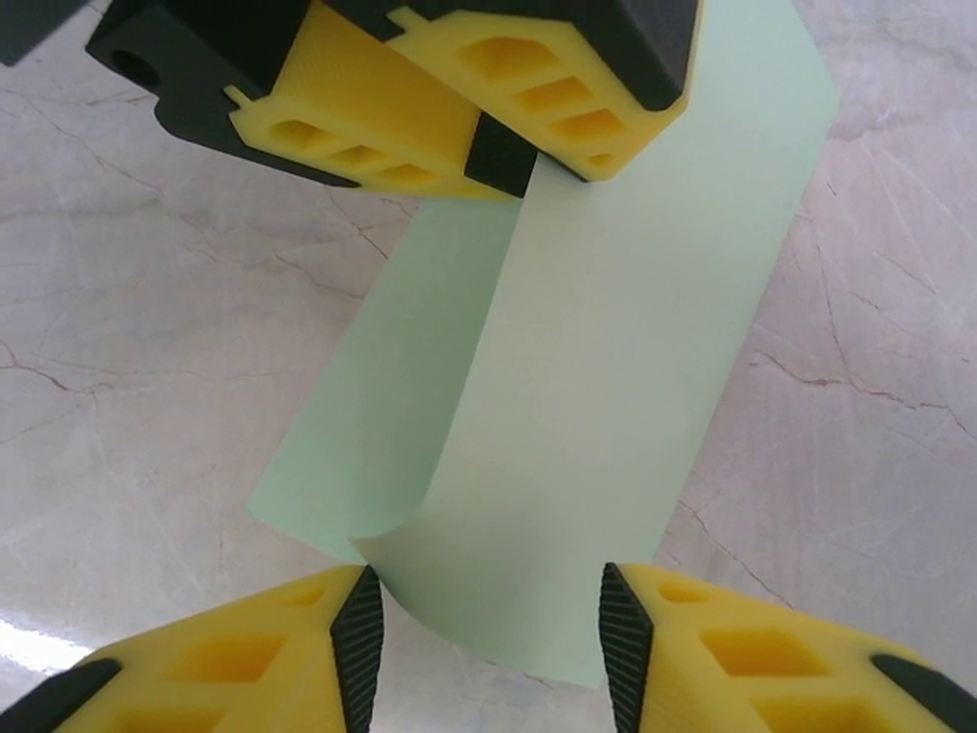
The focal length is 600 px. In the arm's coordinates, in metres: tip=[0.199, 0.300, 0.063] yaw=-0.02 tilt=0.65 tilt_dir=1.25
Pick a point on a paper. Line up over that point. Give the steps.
Paper: pixel (632, 281)
Where the gripper would land: (462, 570)
Offset right in the image ≈ 0.039 m
Offset up in the image ≈ 0.060 m
Image right, in the arm's axes = (cos(yaw), sin(yaw)) = (cos(-0.02), sin(-0.02)) = (1.000, -0.020)
Image up, in the arm's axes = (-sin(yaw), cos(yaw)) = (0.020, 1.000)
Move = offset right * image right + offset up * image up = 0.039 * (1.000, -0.020) + 0.060 * (0.020, 1.000) = (0.040, 0.059) m
New position = tip + move = (0.199, 0.300) + (0.040, 0.059) = (0.239, 0.359) m
Distance to move = sqrt(0.040^2 + 0.059^2) = 0.071 m
Already lined up (within 0.02 m)? 0.071 >= 0.02, so no
